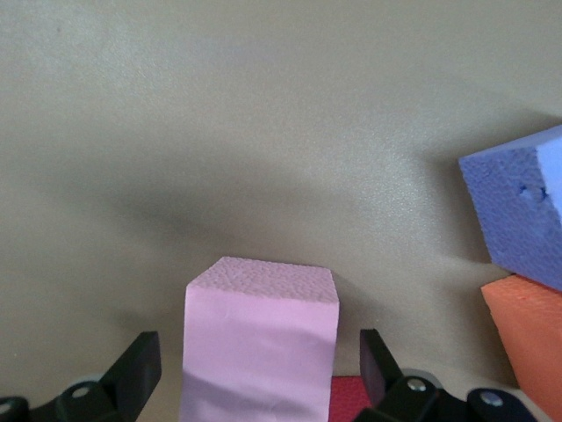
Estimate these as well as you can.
Question: Going straight to the purple block seen at (x=512, y=178) from the small matte pink foam cube seen at (x=262, y=318), does the wrist move toward the image's left or right side?
(1) left (2) right
Answer: 2

Question: Measuring each object's horizontal distance from the right edge of the image, which is farther, the purple block seen at (x=512, y=178) or the small matte pink foam cube seen at (x=262, y=318)?
(1) the purple block (2) the small matte pink foam cube
Answer: 2

